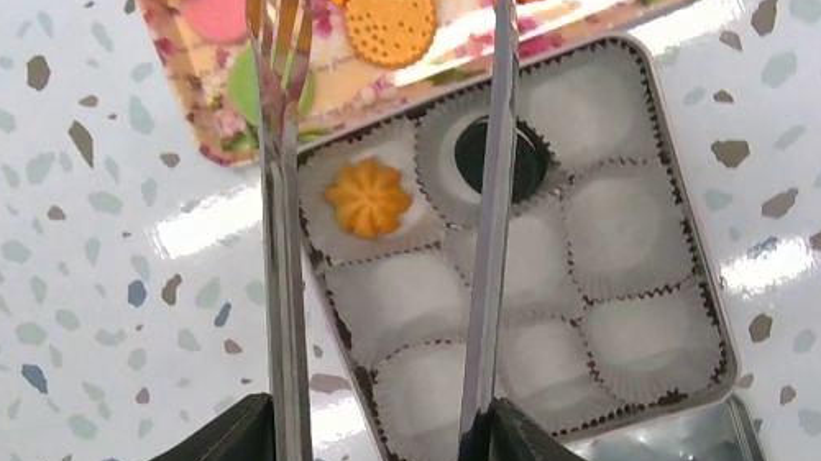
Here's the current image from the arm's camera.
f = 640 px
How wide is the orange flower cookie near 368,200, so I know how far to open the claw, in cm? approx. 3.7 centimetres
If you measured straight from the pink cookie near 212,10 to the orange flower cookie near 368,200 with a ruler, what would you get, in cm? approx. 13.1 centimetres
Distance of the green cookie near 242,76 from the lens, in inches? approx. 13.4 inches
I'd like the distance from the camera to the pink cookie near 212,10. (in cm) approx. 33.6 centimetres
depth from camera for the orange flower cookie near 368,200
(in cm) approx. 33.6 centimetres
